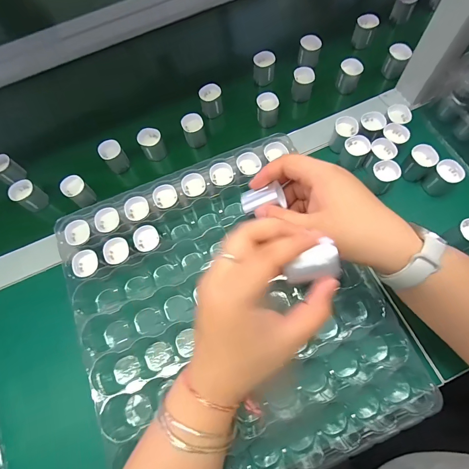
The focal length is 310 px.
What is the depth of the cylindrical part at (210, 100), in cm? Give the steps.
Edges: (210, 83), (210, 119)
Actual size: about 5.2 cm
Apparent size = 119 - 83 = 36 px
Distance = focal length * actual size / apparent size = 310 * 5.2 / 36 = 44.8 cm
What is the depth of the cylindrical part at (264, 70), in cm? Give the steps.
Edges: (264, 50), (265, 86)
Actual size: about 5.4 cm
Apparent size = sqrt((265 - 264)^2 + (86 - 50)^2) = 36 px
Distance = focal length * actual size / apparent size = 310 * 5.4 / 36 = 46.5 cm
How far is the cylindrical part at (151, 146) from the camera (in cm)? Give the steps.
Edges: (145, 127), (157, 161)
Actual size: about 4.9 cm
Apparent size = sqrt((157 - 145)^2 + (161 - 127)^2) = 36 px
Distance = focal length * actual size / apparent size = 310 * 4.9 / 36 = 42.2 cm
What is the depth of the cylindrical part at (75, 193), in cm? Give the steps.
Edges: (64, 178), (91, 204)
Actual size: about 4.9 cm
Apparent size = sqrt((91 - 64)^2 + (204 - 178)^2) = 37 px
Distance = focal length * actual size / apparent size = 310 * 4.9 / 37 = 41.1 cm
